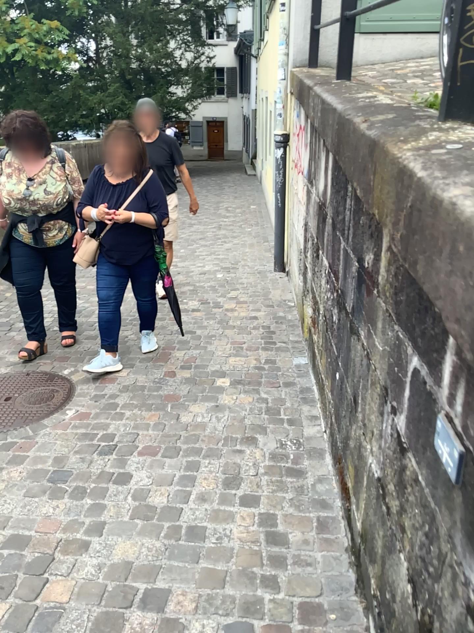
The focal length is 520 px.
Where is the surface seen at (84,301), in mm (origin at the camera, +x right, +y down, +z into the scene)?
(-1269, -66, 4336)

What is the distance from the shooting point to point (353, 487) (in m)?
1.78

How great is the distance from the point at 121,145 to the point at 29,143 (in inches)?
23.2

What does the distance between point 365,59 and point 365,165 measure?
3698 mm

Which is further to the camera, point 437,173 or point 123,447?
point 123,447

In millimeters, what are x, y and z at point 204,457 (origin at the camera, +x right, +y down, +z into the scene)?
(-142, 676, 2377)

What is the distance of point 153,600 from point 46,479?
0.85m

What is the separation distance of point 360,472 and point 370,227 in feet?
2.60

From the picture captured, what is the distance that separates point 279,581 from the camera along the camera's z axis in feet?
5.60

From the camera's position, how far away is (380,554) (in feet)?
4.73

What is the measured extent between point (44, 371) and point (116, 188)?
1.24 meters

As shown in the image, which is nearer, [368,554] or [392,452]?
[392,452]

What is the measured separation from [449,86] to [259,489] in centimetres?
163

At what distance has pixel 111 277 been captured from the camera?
126 inches

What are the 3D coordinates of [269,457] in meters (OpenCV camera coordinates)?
(0.15, 0.67, 2.36)

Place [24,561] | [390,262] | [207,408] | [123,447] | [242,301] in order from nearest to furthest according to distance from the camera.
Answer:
1. [390,262]
2. [24,561]
3. [123,447]
4. [207,408]
5. [242,301]

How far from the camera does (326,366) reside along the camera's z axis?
2686 millimetres

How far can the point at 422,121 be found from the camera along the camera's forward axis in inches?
49.3

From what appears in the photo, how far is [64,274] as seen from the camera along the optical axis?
3.49 m

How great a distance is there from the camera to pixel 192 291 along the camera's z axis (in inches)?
186

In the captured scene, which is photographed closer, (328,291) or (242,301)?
(328,291)

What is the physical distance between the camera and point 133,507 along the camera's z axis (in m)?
2.07

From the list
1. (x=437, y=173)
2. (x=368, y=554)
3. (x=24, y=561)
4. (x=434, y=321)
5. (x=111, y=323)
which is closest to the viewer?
(x=437, y=173)
